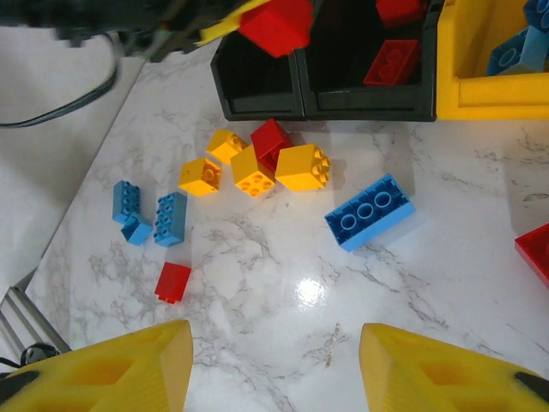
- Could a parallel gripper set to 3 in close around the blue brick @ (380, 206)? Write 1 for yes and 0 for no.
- 1
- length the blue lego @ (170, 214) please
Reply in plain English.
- The estimate for the length of the blue lego @ (170, 214) is 2.6 in.
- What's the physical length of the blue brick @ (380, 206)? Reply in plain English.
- The maximum extent of the blue brick @ (380, 206) is roughly 2.5 in.
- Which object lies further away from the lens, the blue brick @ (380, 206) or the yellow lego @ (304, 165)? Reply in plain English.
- Measured from the camera, the farther of the blue brick @ (380, 206) and the yellow lego @ (304, 165) is the yellow lego.
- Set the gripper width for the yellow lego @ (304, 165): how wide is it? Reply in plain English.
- The span of the yellow lego @ (304, 165) from edge to edge is 2.0 in.
